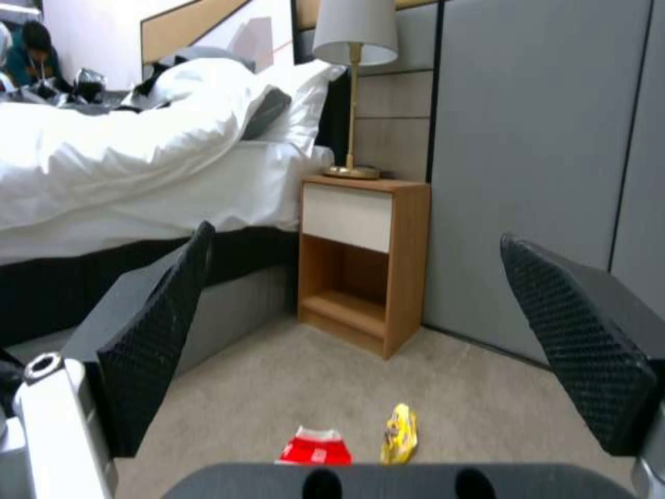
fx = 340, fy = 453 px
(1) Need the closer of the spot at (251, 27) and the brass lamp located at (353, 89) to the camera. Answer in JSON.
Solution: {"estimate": "brass lamp located at (353, 89)"}
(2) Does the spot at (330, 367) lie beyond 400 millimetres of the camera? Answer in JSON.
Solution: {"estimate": true}
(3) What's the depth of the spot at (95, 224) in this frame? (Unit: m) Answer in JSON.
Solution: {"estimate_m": 0.725}
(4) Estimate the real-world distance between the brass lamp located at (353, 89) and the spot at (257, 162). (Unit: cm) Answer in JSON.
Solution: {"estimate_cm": 39.9}
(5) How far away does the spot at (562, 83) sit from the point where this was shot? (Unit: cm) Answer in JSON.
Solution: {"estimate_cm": 97.4}
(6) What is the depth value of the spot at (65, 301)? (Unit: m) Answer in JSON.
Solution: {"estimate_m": 0.725}
